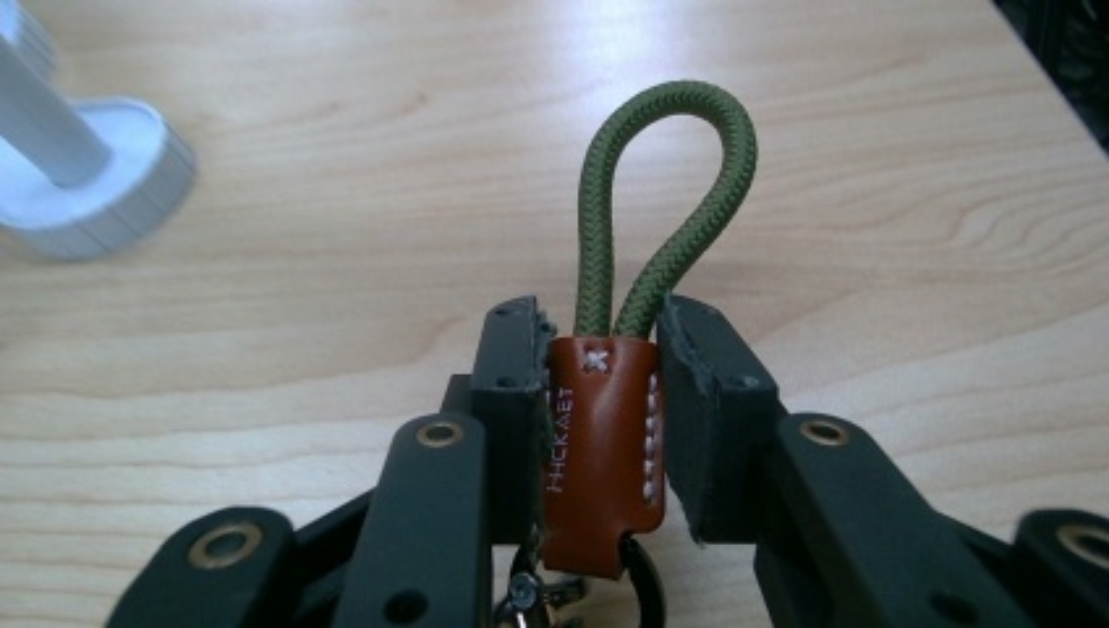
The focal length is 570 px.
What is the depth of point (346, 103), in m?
0.211
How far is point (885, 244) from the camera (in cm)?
16.2
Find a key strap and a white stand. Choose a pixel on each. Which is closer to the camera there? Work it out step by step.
Key strap: pixel (597, 446), depth ≈ 8.7 cm
White stand: pixel (82, 176), depth ≈ 18.0 cm
Depths: 8.7 < 18.0
Closer: key strap
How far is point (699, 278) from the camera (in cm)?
16.1
